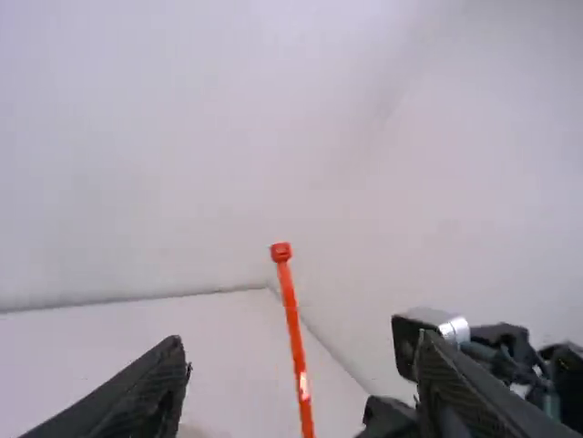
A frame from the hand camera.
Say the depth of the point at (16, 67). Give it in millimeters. Roughly 357 mm.
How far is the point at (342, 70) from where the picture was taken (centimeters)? Roughly 74.5 cm.
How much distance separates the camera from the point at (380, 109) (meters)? Roughly 0.964 m.
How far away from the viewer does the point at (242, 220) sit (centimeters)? Roughly 80.5 cm.
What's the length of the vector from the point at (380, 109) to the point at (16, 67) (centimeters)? Roughly 80.4 cm.
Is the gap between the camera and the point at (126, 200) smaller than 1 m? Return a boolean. True
